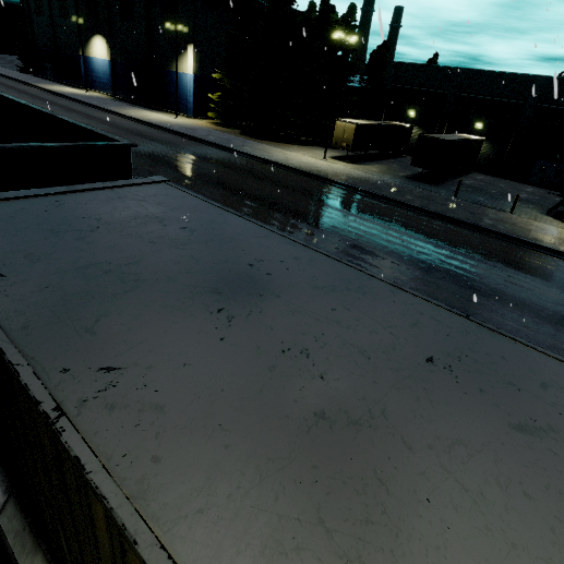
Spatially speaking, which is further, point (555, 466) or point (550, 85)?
point (550, 85)

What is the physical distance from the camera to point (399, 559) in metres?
1.26

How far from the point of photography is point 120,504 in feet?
4.33

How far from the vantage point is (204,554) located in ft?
4.01

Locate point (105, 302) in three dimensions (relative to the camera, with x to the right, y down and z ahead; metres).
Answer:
(-1.12, 0.12, 2.31)

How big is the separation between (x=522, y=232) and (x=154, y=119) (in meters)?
37.3

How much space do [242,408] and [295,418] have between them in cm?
25

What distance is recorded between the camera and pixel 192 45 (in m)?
40.6

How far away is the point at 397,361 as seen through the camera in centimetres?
213

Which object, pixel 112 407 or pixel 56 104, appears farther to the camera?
pixel 56 104

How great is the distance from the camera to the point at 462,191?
27339mm

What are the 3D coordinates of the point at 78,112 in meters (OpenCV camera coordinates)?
(-21.43, -17.94, 36.83)

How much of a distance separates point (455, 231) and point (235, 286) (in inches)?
732

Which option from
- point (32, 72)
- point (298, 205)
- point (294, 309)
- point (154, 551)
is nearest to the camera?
point (154, 551)

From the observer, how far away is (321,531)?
51.6 inches

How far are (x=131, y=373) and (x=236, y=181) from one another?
68.1 feet

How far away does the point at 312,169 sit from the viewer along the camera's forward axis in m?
26.2

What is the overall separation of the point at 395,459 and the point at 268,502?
0.59m

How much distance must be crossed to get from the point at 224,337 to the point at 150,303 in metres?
0.59

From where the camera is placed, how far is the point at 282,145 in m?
35.4

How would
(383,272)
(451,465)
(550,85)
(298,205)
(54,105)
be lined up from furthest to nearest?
(54,105), (550,85), (298,205), (383,272), (451,465)

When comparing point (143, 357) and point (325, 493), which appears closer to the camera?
point (325, 493)

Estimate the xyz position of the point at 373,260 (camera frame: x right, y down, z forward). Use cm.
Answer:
(370, -91, 1379)
